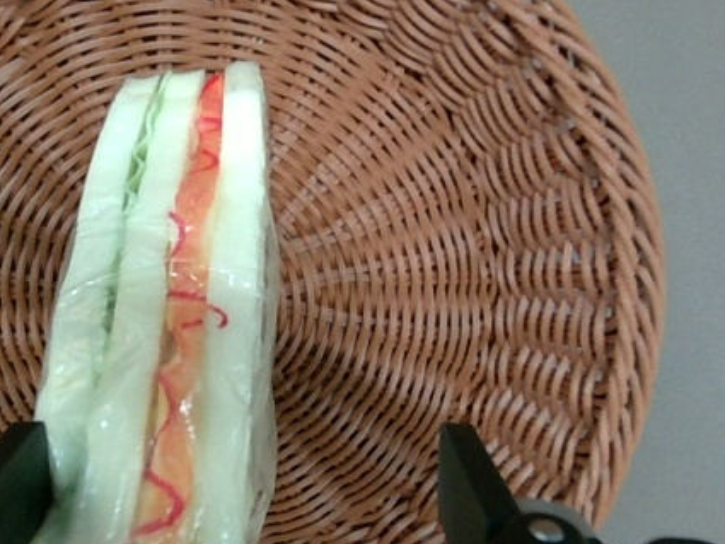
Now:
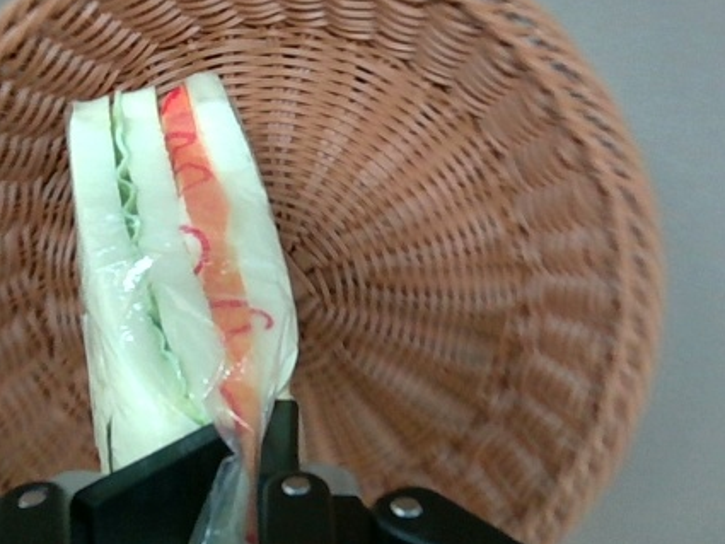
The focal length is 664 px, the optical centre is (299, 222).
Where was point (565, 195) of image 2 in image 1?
[553, 205]
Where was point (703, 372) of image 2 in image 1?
[669, 413]
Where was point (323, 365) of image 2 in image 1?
hidden
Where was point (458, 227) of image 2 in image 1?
[425, 239]
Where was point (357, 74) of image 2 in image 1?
[319, 50]
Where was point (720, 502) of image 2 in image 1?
out of view
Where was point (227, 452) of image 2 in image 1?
moved
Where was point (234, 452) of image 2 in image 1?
moved
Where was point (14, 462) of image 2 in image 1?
out of view
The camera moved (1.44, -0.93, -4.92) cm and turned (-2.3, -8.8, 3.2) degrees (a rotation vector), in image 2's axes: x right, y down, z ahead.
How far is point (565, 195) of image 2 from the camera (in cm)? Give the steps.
Same point in image 1: (553, 205)
Lens distortion: small
Without the rotation = (553, 205) rotated by (2.3, 8.8, -3.2) degrees = (677, 158)
Shift in x = 677 - 565 = 112 px
Pixels from centre = 677 - 299 = 378 px
Depth = (focal length * move right - pixels from centre * move ahead) / shift = (664 * 1.44 - 378 * (-4.92)) / 112 = (956.16 - (-1859.76)) / 112 = 2815.92 / 112 = 25.1 cm
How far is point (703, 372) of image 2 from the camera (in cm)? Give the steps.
Same point in image 1: (669, 413)
Lens distortion: small
Without the rotation = (669, 413) rotated by (2.3, 8.8, -3.2) degrees = (822, 377)
Shift in x = 822 - 703 = 119 px
Pixels from centre = 822 - 299 = 523 px
Depth = (focal length * move right - pixels from centre * move ahead) / shift = (664 * 1.44 - 523 * (-4.92)) / 119 = (956.16 - (-2573.16)) / 119 = 3529.32 / 119 = 29.7 cm
